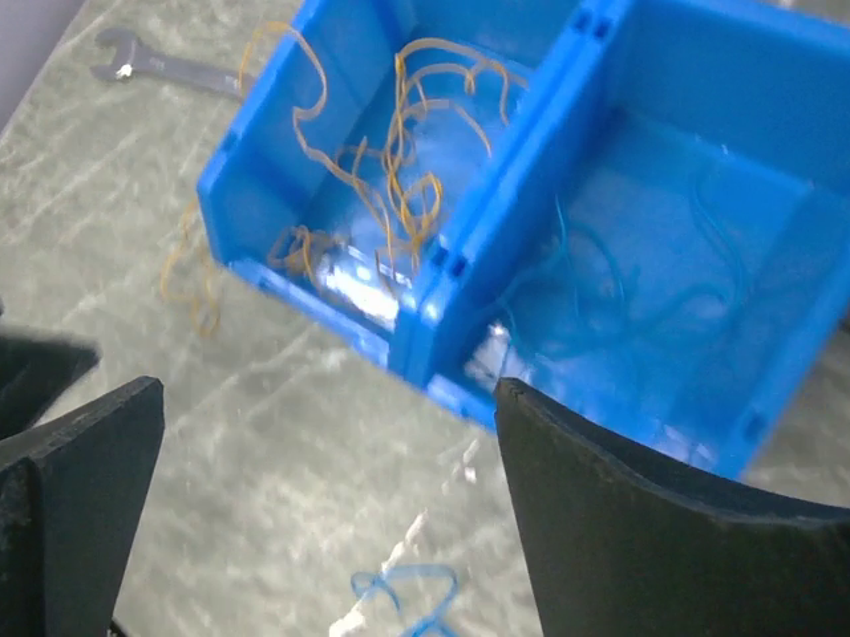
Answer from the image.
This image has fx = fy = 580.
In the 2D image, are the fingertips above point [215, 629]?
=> Yes
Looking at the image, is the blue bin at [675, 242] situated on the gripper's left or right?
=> Right
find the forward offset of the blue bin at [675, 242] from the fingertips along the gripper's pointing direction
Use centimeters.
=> Around 18.2 cm
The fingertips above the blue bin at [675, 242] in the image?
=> No
